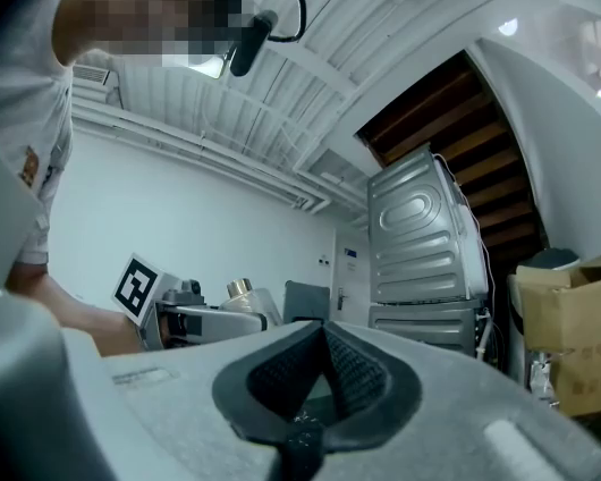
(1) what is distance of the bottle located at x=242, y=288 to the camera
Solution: 0.19 m
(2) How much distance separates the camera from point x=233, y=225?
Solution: 2.09 m
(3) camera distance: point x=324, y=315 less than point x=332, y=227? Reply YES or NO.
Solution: YES
